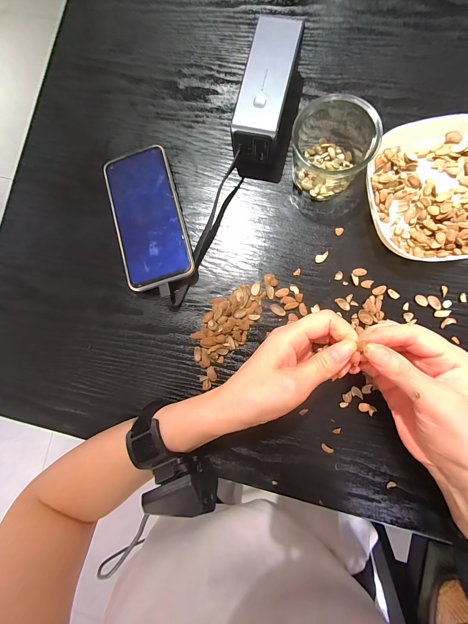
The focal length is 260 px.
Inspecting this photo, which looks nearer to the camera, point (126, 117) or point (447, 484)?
point (447, 484)

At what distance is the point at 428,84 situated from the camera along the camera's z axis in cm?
29.7

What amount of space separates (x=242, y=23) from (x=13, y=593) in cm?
60.0

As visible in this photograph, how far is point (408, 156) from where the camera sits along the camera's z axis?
0.932ft

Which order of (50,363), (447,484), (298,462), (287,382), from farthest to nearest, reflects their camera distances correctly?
1. (50,363)
2. (298,462)
3. (447,484)
4. (287,382)

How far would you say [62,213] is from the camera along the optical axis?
0.330 m

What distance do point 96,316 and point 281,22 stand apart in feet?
1.196

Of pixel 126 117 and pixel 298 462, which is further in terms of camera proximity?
pixel 126 117

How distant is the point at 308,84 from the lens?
0.309m

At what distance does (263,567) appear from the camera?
23.8 cm

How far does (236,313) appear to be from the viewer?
0.289 m

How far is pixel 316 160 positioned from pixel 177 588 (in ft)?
1.353

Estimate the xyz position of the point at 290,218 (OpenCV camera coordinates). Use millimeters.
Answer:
(65, -107, 299)

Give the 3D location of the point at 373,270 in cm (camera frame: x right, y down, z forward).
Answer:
(15.1, -4.5, 28.3)

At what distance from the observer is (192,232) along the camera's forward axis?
1.007 feet

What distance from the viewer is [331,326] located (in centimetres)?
20.8

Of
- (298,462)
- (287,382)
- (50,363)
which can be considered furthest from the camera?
(50,363)

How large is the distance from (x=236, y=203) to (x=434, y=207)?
206mm

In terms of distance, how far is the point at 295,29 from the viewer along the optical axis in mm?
254

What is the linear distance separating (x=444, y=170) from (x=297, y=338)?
260 mm

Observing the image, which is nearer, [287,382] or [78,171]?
[287,382]

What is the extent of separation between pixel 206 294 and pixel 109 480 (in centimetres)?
19.8

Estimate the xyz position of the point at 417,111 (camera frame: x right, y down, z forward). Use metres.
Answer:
(0.208, -0.227, 0.295)
